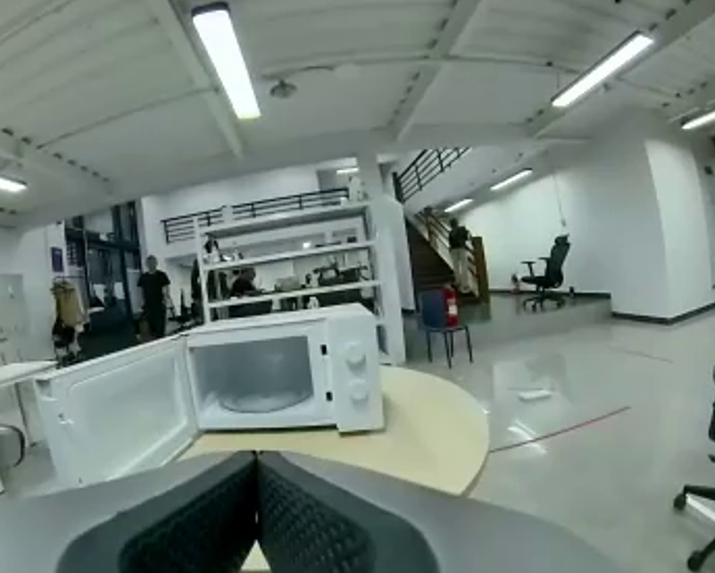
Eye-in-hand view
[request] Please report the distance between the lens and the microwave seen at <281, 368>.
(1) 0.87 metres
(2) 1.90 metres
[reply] 1
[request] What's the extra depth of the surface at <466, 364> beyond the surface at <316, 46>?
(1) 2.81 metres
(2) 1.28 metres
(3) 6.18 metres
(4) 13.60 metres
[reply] 2
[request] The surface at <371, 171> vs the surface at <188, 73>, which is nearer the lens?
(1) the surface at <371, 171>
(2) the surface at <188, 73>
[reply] 2
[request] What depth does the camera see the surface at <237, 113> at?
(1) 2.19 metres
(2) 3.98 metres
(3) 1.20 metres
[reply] 1
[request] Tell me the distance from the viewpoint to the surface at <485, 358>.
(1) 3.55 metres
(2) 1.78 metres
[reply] 1
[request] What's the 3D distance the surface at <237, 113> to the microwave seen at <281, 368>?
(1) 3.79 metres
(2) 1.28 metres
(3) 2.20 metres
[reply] 3
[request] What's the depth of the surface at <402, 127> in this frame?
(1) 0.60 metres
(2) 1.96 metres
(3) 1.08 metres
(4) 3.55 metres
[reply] 4
